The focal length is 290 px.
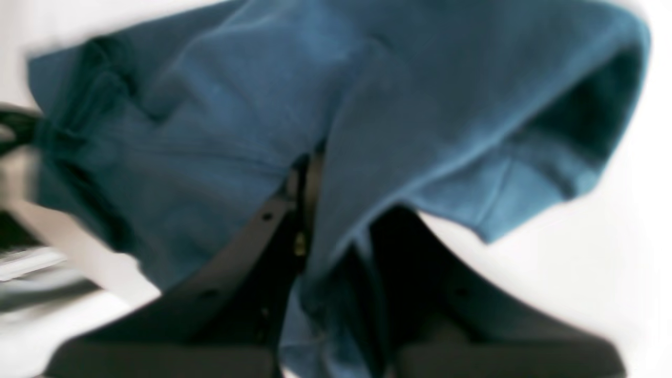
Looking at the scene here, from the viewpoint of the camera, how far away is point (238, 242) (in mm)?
72

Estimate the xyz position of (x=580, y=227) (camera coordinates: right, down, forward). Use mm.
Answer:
(93, 14, 108)

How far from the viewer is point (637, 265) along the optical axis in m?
0.10

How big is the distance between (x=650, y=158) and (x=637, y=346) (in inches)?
2.83

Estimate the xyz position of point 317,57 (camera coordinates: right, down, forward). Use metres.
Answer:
(-0.008, -0.054, 0.117)

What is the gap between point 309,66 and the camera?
117 millimetres

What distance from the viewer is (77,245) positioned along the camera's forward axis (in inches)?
12.63

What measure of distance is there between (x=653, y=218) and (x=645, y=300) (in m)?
0.03

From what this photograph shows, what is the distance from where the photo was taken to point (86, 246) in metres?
0.31

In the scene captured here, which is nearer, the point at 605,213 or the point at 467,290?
the point at 467,290

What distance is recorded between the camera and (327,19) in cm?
11.6

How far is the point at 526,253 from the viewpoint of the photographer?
0.12 m

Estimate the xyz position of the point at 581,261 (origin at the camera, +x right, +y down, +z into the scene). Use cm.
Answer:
(9.5, 2.8, 11.0)

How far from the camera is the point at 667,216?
9.6cm

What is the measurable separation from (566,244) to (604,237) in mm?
12

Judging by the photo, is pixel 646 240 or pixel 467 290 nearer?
pixel 467 290

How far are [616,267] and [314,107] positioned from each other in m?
0.13

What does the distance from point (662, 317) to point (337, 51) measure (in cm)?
15.7

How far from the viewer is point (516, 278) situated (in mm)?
120
